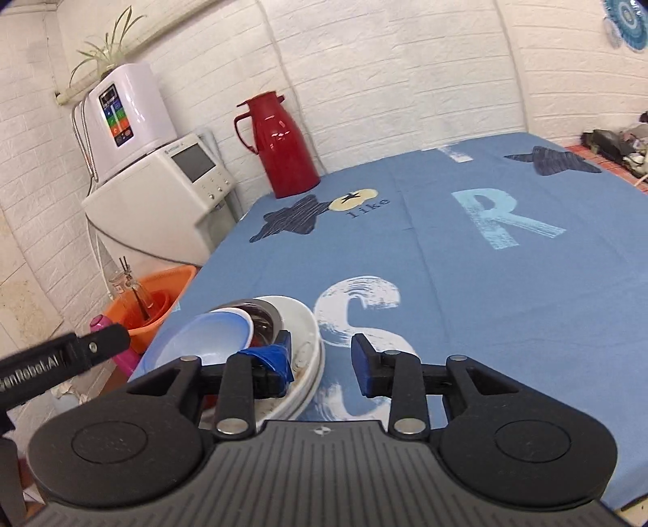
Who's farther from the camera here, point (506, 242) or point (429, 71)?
point (429, 71)

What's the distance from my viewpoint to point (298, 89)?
about 76.7 centimetres

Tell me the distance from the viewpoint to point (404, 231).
about 44.6 centimetres

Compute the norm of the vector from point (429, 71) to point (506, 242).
about 62.7 centimetres

